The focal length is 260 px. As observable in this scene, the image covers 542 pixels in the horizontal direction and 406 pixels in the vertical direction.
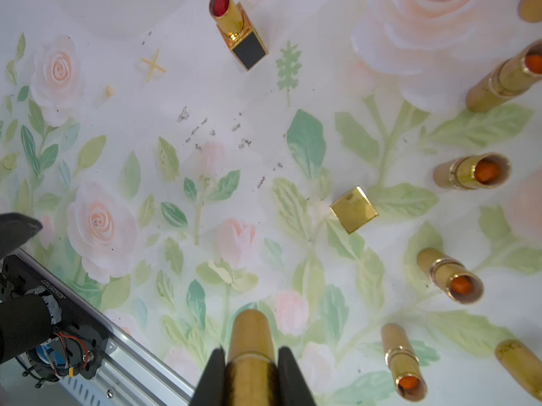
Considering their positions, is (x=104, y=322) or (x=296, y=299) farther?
(x=104, y=322)

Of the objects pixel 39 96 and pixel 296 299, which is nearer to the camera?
pixel 296 299

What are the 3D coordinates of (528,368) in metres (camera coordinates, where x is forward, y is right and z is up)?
(0.167, 0.157, -0.094)

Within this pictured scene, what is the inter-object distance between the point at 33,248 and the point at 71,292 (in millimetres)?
83

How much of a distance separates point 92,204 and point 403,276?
1.074 ft

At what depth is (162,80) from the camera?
25.2 centimetres

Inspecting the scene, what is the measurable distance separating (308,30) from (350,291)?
0.658 feet

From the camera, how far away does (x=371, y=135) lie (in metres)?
0.205

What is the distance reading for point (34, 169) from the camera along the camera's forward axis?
0.310m

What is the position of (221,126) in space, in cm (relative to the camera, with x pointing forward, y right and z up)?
(23.8, -4.7, 6.6)

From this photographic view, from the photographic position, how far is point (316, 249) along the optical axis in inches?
8.68

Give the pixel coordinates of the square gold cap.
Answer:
(353, 209)

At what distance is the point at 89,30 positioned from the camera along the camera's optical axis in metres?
0.273

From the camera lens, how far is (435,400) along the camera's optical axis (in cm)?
20.4

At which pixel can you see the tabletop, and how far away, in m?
[136, 103], 0.262 m

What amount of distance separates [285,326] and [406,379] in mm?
101

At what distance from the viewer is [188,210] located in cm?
25.2

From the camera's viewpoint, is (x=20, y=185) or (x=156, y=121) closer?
(x=156, y=121)

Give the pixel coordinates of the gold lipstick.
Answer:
(249,327)

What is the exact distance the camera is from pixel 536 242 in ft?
0.602
